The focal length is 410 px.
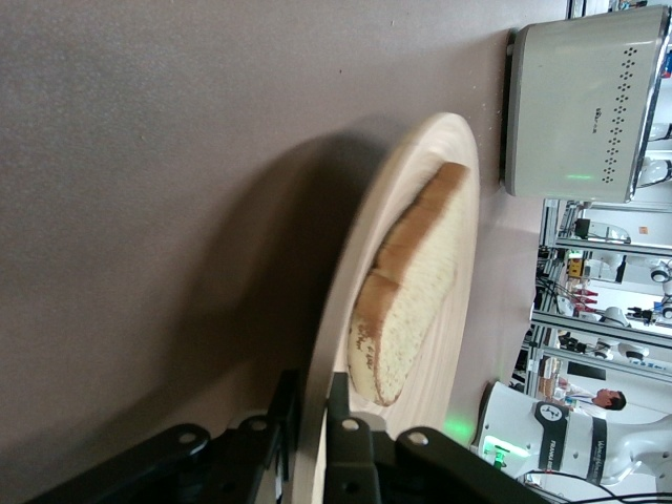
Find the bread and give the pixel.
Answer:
(415, 285)

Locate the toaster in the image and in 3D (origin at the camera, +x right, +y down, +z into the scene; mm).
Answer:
[578, 105], at (318, -201, 537)

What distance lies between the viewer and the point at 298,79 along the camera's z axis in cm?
19.8

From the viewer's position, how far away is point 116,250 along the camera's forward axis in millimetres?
132

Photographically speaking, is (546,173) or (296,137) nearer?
(296,137)

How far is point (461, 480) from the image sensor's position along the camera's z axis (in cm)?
9.4

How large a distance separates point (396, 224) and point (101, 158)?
141 mm

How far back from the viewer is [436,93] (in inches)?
14.03

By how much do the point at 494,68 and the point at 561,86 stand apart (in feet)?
0.331

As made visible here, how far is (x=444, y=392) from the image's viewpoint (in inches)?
14.01

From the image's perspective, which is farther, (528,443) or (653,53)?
(528,443)

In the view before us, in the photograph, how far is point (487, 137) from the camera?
1.771 ft

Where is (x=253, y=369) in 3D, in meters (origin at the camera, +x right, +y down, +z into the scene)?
(-0.042, 0.055, 0.199)

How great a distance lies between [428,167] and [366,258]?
0.098 meters

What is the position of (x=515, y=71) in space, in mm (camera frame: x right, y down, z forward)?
(243, -255, 558)

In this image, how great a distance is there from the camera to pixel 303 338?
233 millimetres

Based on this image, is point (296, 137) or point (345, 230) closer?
point (296, 137)

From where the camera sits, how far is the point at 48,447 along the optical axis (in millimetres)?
123

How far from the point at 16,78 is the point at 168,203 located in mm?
55
